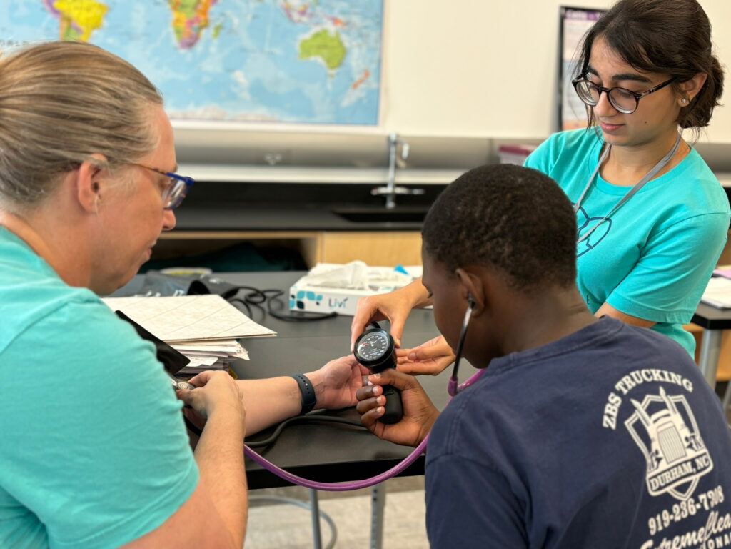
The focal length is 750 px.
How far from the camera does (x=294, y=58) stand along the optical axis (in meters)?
3.43

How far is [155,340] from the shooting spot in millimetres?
1331

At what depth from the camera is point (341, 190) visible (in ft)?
11.8

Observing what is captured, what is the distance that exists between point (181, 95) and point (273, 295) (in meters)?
1.71

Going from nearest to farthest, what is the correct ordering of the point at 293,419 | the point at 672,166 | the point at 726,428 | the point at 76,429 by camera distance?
the point at 76,429, the point at 726,428, the point at 293,419, the point at 672,166

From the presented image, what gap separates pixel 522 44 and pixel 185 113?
1.67m

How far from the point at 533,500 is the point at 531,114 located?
3.23 m

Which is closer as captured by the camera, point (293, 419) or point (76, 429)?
point (76, 429)

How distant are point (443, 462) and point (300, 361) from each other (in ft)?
2.31

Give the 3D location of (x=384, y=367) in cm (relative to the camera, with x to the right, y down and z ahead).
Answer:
(3, 15, 125)

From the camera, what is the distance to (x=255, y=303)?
190 cm

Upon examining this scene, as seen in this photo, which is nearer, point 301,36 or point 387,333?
point 387,333

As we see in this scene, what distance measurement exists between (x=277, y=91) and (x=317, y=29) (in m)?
0.33

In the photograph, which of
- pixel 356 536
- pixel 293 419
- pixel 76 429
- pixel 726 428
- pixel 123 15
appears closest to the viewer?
pixel 76 429

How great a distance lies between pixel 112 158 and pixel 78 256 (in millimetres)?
126

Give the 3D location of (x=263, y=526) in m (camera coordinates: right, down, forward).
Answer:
(-0.33, 0.82, 2.44)

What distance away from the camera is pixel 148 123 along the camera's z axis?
2.99 feet

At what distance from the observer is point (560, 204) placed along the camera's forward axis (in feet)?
3.03

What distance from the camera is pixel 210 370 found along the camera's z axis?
1.27 m

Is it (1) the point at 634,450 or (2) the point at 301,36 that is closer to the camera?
(1) the point at 634,450

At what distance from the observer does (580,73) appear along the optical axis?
1547 millimetres

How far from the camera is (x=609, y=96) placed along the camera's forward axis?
144 cm

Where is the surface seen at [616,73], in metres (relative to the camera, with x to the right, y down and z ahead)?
(0.47, -0.38, 1.41)
